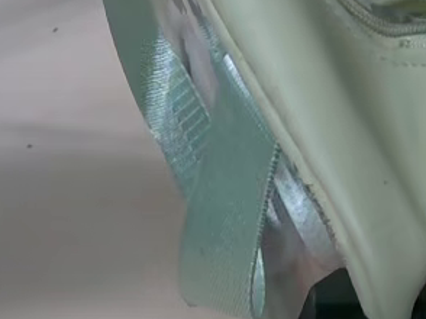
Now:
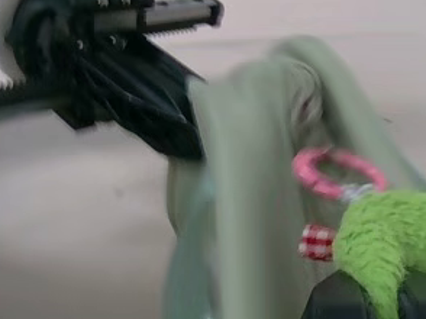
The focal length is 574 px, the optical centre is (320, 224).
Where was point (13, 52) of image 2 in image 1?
out of view
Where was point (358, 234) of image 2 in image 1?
moved
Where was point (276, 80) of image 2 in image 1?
out of view
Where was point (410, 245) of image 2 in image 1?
moved
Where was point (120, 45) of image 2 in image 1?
out of view
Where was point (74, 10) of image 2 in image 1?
out of view
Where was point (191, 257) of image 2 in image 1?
out of view
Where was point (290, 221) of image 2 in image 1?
out of view
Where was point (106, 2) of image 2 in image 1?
out of view
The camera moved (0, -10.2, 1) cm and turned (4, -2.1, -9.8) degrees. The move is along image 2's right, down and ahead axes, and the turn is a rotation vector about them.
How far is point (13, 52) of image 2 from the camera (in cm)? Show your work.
Same point in image 1: out of view, so can't triangulate
Depth by eye ≈ 22.4 cm
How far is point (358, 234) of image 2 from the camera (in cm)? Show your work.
Same point in image 1: it moved, so can't triangulate
Depth by eye ≈ 9.7 cm
